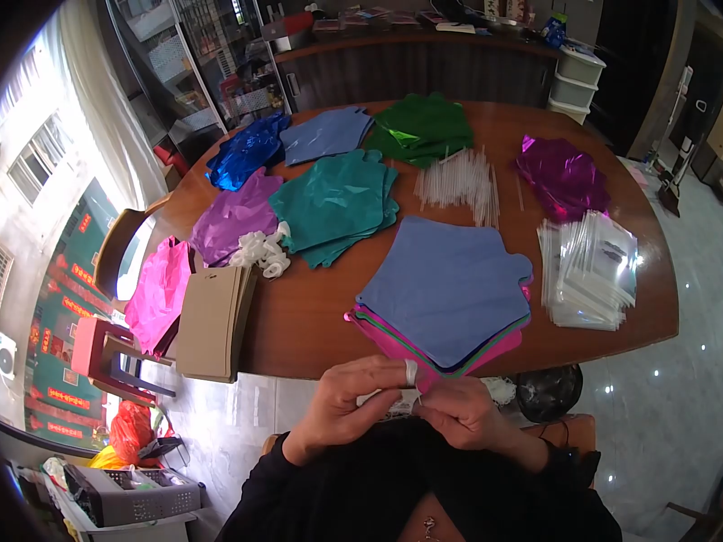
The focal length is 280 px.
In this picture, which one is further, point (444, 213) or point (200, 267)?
point (200, 267)

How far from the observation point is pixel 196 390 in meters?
1.185

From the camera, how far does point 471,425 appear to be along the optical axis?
0.741 ft

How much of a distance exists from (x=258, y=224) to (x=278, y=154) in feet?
0.739

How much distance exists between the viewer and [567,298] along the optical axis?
1.114ft

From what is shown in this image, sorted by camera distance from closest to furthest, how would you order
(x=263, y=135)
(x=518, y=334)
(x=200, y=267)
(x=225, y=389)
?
(x=518, y=334)
(x=200, y=267)
(x=263, y=135)
(x=225, y=389)

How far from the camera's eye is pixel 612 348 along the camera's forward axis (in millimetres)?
298

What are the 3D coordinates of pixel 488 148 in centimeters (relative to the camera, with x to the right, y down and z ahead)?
(27.9, -28.0, 53.2)

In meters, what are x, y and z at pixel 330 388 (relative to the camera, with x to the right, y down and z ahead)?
(-0.028, 0.101, 0.222)

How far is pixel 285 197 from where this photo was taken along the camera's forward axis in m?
0.536

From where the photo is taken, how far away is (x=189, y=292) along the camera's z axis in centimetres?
42.3

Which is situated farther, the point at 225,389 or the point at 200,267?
the point at 225,389

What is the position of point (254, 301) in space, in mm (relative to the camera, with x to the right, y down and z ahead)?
(-180, 50, 437)

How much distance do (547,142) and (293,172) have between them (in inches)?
24.77

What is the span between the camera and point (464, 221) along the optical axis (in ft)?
1.466

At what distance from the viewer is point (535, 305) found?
13.93 inches

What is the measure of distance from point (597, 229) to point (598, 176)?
0.650 feet

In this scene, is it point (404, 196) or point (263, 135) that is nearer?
point (404, 196)

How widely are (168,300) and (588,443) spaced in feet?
3.568

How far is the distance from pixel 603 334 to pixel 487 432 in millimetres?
281

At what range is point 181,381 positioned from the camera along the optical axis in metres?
1.238

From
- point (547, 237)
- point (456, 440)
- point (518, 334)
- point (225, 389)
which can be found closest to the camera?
point (456, 440)

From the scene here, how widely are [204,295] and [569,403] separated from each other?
3.598 ft
